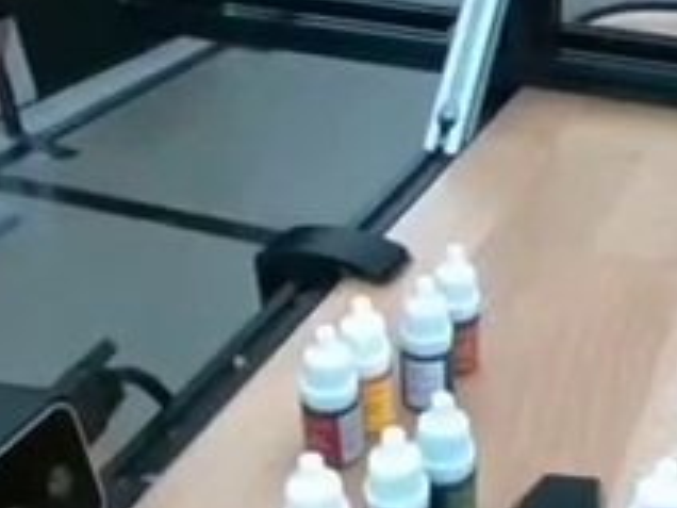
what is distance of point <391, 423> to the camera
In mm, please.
354 mm or so.

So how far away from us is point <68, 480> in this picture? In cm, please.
Depth: 30.1 cm.

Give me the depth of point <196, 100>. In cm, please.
Roughly 286.2 cm.

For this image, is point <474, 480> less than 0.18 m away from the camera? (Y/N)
N

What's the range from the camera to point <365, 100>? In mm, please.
About 2806 mm from the camera.

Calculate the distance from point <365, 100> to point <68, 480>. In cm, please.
Looks like 255.2 cm.

